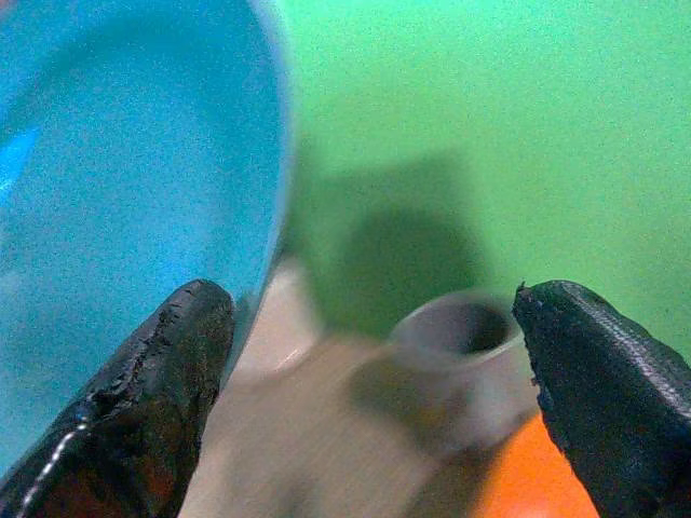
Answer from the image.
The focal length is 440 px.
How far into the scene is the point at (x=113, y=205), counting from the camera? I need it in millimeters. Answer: about 156 mm
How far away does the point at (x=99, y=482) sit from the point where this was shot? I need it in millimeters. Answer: about 57 mm
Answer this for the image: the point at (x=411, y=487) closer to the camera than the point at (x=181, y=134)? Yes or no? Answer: no
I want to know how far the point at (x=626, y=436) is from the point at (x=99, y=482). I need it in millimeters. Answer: about 75 mm
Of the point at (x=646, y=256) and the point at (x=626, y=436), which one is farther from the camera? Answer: the point at (x=646, y=256)
